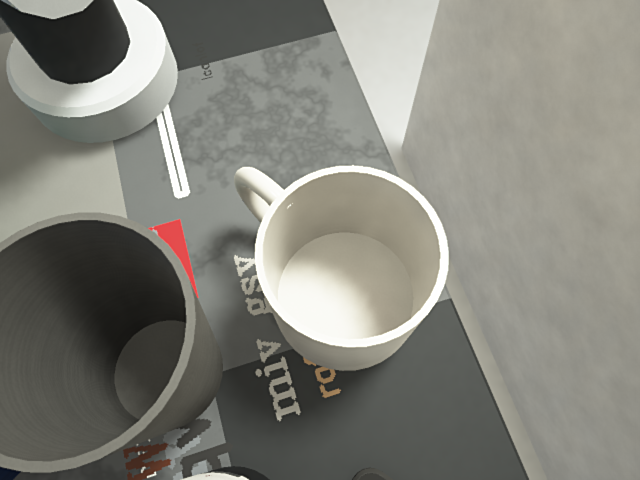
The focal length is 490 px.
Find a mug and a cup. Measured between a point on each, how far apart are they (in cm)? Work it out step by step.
Mug: at (345, 261), depth ~ 28.1 cm
Cup: at (96, 342), depth ~ 24.1 cm
Offset in the image plane ~ 12.9 cm
Depth offset = 28.1 - 24.1 = 4.0 cm
Total distance = sqrt(offset in the image plane**2 + depth offset**2) = sqrt(12.9**2 + 4.0**2) = 13.5 cm
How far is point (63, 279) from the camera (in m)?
0.202
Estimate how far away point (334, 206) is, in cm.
25.4
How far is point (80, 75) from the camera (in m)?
0.285
